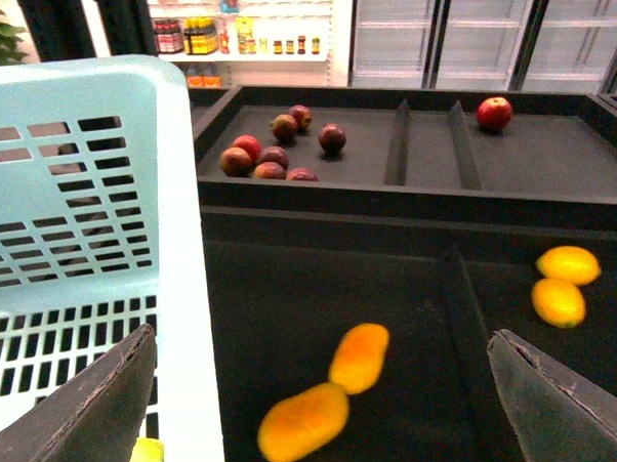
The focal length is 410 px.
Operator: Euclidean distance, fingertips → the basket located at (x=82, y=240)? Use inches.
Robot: 10.9 inches.
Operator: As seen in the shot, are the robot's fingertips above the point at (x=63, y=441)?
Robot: Yes.
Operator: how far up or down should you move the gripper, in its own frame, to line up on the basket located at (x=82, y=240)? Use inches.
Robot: 3.2 inches down.
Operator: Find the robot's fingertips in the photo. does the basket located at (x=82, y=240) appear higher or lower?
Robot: Higher.
